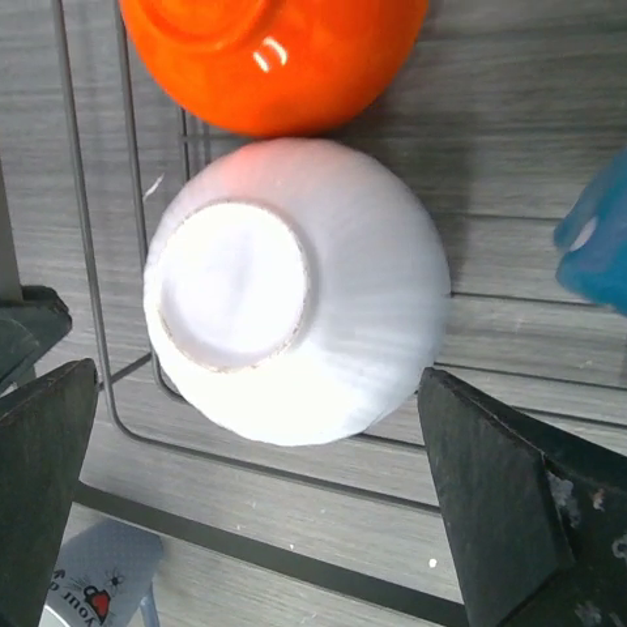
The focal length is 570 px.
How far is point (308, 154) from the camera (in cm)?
18.4
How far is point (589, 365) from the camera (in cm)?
22.7
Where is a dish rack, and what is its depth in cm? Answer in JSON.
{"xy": [294, 564], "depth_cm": 32.1}
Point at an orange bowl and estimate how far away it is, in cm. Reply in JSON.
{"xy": [274, 65], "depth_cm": 16.8}
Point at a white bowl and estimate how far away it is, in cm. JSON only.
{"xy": [297, 294], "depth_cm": 16.2}
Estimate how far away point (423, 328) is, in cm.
18.0
